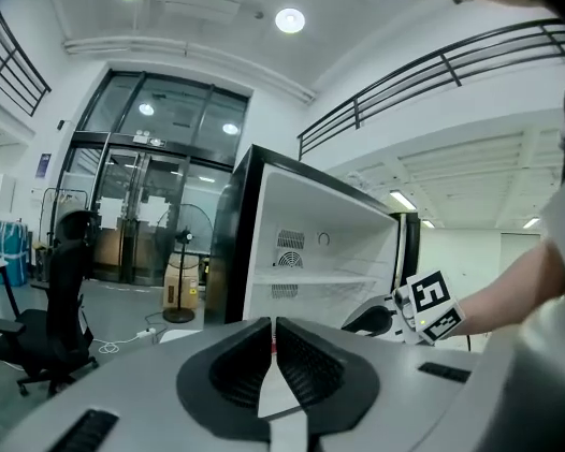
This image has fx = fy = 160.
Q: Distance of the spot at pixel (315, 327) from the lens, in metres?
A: About 0.09 metres
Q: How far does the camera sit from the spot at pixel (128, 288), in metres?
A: About 1.98 metres
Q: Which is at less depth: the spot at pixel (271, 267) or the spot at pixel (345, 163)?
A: The spot at pixel (271, 267)
